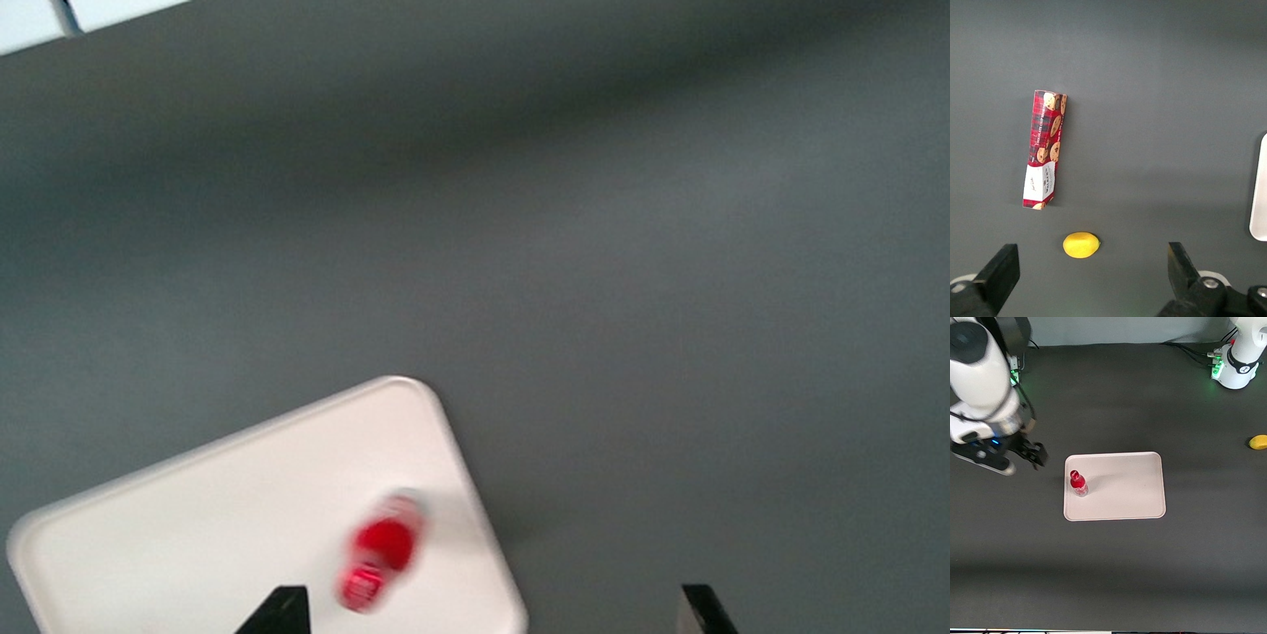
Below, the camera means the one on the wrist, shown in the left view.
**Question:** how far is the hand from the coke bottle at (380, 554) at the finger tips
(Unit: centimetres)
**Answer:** It measures 32.6 centimetres.

